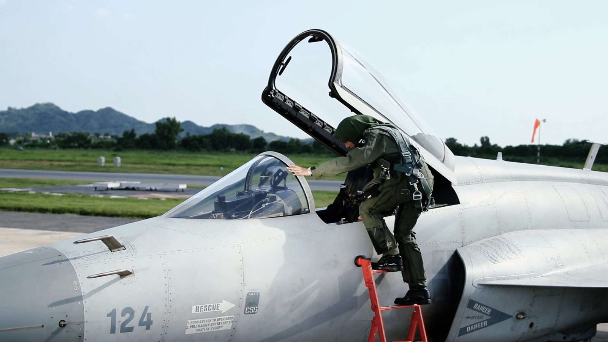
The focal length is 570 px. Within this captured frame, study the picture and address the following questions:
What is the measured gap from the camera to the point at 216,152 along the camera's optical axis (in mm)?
68812

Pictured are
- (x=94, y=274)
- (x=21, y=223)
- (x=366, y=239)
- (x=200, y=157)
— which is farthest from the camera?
(x=200, y=157)

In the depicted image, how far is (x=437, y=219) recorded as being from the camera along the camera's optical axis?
579cm

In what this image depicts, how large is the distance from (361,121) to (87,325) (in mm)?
2925

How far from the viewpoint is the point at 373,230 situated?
5.17 meters

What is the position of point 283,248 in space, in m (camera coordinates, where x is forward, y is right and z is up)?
(4.98, -0.18, -0.67)

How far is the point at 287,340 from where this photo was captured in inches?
194

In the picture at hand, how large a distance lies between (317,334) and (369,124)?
1977 mm

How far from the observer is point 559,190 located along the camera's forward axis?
706 cm

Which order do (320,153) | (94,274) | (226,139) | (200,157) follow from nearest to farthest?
1. (94,274)
2. (320,153)
3. (200,157)
4. (226,139)

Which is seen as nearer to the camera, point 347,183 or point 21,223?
point 347,183

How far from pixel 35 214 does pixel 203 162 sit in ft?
110

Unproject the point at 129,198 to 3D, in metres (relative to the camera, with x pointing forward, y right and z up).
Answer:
(21.72, -6.66, -1.03)

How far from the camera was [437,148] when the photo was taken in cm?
616

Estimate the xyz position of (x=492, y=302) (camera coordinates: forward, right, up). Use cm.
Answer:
(559, 185, -129)

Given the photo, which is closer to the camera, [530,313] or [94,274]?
[94,274]

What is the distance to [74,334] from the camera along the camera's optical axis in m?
4.11

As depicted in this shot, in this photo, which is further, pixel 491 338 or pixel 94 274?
pixel 491 338

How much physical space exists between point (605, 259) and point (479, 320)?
2097mm

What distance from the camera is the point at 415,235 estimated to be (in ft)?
18.4

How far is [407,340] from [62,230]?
11.4 metres

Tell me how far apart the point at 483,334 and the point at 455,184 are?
61.9 inches

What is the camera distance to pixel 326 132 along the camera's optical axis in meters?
6.49
